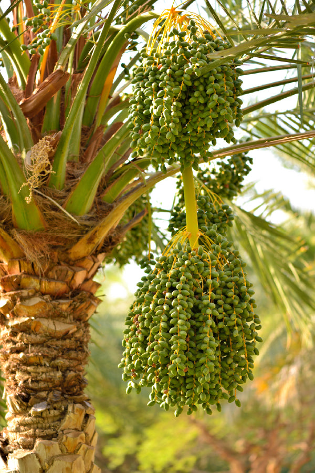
camera to the cluster of green dates seen at (191, 328) distance pls
Give it in m. Number only.
=> 2.00
From this photo, how wide is the cluster of green dates seen at (191, 328) in m? Number only.
=> 0.37
Can I get the width of the yellow stem in m? Number only.
=> 0.03
Determine the length of the cluster of green dates seen at (191, 328). Give it in m. Number only.
=> 0.53
